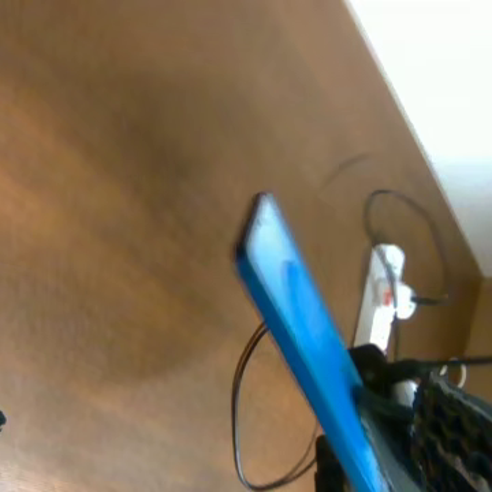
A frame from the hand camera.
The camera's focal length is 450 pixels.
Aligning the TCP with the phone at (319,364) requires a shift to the right.
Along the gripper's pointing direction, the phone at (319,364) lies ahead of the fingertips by 91 mm.
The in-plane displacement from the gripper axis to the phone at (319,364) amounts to 52 mm to the right and 68 mm down.
